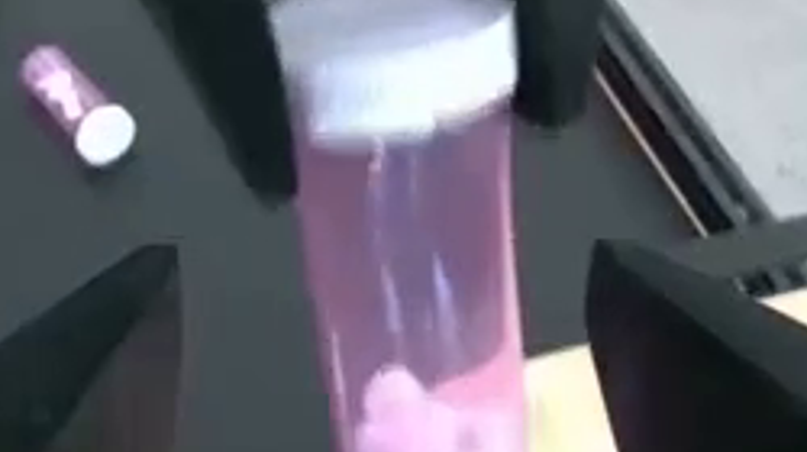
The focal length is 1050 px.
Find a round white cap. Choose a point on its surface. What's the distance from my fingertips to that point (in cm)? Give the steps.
Where the fingertips would meet: pixel (382, 281), depth ≈ 10.9 cm
Round white cap: pixel (395, 33), depth ≈ 9.9 cm
Ahead = object depth − fingertip depth = 9.9 − 10.9 = -1.0 cm
Right of the fingertips ≈ 0.0 cm
Down from the fingertips ≈ -2.5 cm
Total distance = √(ahead² + right² + down²) = √((-1.0)² + 0.0² + (-2.5)²) = 2.7 cm
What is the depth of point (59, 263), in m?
0.438
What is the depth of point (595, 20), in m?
0.106
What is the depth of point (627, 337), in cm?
9.5
